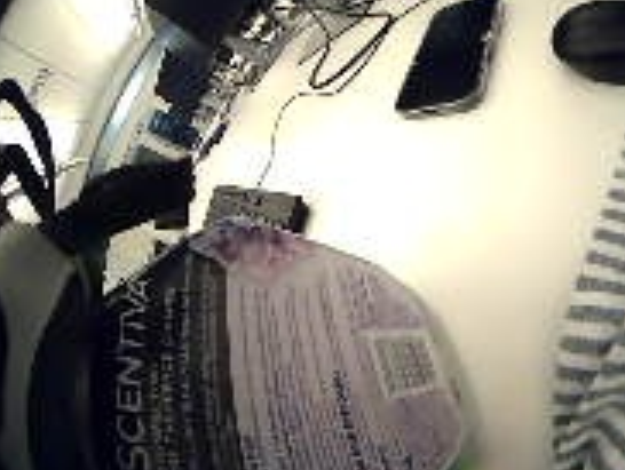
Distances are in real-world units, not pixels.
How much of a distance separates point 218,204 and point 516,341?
26.9 cm

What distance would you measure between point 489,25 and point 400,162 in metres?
0.114

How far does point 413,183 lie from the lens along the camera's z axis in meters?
0.134

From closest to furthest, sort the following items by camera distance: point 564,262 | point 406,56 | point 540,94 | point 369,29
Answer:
point 564,262
point 540,94
point 406,56
point 369,29

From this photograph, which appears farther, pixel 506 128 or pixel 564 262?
pixel 506 128

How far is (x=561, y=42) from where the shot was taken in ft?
0.229

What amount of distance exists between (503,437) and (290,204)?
181 mm

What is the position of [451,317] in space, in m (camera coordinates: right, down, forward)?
(0.055, 0.035, 0.095)

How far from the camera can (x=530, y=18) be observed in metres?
0.102

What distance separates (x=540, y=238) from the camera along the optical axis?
0.241 ft

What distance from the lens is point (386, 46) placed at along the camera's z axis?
21.7 centimetres

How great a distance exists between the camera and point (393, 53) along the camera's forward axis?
0.202 m

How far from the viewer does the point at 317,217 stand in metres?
0.193

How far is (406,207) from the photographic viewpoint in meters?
0.133

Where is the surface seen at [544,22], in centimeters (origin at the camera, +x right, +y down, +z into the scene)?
(12.8, -14.3, 9.3)

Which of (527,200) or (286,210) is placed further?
(286,210)

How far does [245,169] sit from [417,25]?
25.4cm

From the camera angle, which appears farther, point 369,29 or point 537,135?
point 369,29

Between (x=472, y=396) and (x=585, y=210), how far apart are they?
0.281 ft

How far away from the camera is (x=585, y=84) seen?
0.068 m

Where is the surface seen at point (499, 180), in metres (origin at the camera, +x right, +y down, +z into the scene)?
(0.080, -0.026, 0.095)

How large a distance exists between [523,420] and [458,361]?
0.114 ft

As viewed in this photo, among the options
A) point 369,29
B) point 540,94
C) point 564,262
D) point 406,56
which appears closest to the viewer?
point 564,262
